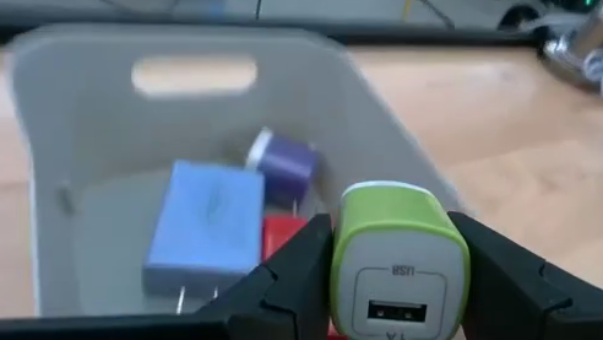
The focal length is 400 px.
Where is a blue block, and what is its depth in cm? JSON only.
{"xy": [206, 244], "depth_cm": 16.7}
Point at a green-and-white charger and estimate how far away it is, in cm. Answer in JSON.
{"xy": [400, 269], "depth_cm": 8.0}
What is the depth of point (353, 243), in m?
0.08
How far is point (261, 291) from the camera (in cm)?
6.5
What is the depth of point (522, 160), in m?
0.34
